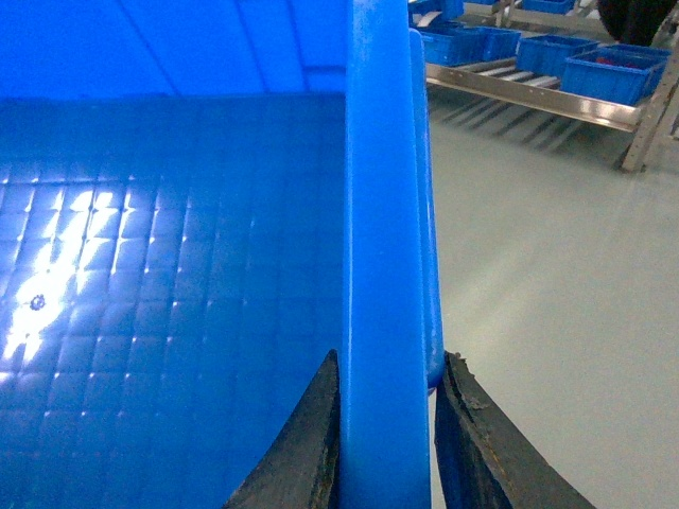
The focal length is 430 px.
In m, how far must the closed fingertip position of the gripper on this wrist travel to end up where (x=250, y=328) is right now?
0.150

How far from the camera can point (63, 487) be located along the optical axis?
0.219m

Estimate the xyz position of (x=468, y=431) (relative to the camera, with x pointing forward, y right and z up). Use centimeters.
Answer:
(7.2, 2.0, -2.8)

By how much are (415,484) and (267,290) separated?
0.601 feet

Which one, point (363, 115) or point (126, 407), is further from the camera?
point (126, 407)

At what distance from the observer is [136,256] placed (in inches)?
10.03

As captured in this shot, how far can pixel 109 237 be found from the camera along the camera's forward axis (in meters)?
0.261

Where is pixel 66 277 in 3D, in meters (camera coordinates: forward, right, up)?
(0.254, -0.169, -0.008)

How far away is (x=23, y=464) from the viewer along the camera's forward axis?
0.225 m

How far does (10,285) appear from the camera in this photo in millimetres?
256

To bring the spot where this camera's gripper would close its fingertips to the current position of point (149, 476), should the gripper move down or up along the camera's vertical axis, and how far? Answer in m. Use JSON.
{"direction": "down", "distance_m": 0.086}

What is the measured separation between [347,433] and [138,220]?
23.7 cm

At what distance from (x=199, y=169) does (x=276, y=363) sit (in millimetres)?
137

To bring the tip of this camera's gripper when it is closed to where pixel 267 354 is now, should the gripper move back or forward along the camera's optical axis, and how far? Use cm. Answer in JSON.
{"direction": "forward", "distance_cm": 13.3}

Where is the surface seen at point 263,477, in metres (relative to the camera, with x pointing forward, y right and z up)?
(0.063, -0.013, -0.032)

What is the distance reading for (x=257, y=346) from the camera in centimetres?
23.5

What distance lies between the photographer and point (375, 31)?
0.341 ft

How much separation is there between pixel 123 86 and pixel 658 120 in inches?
74.24

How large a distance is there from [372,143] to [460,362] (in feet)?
0.163

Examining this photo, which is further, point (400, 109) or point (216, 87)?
point (216, 87)

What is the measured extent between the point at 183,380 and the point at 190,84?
0.187 meters

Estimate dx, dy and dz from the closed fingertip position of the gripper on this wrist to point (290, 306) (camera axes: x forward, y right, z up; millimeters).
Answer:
(140, -42, -2)

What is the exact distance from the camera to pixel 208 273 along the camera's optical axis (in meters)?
0.247

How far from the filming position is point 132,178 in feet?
0.914

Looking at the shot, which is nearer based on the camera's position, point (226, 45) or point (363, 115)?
point (363, 115)
